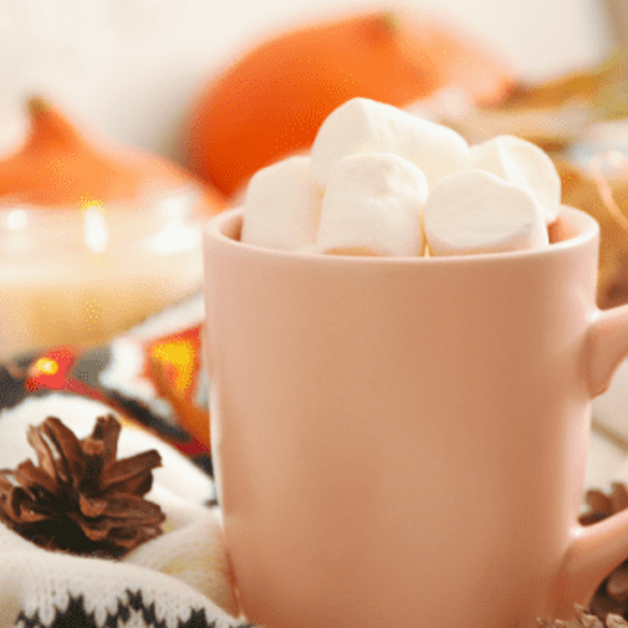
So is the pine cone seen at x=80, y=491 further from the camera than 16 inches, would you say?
no
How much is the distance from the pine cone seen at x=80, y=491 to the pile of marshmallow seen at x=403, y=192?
4 inches
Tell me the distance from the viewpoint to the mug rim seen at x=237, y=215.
12 inches
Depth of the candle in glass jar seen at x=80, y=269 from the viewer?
17 inches
